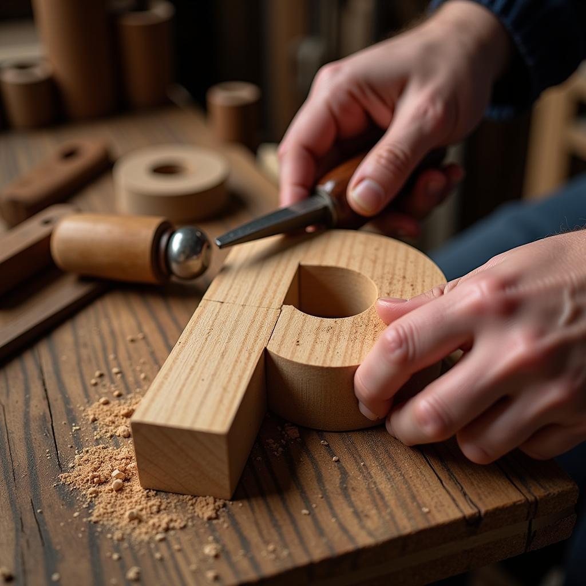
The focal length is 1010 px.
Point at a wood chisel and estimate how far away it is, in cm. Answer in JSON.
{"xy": [323, 205], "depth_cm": 60.2}
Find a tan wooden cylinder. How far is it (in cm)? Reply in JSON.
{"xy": [112, 246], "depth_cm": 59.4}
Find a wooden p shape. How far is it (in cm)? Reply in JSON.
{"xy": [269, 352], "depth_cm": 49.6}
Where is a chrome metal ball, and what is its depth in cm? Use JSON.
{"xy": [188, 252], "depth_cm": 57.8}
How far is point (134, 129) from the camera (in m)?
0.876
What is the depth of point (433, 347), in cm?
47.1
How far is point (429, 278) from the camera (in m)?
0.546
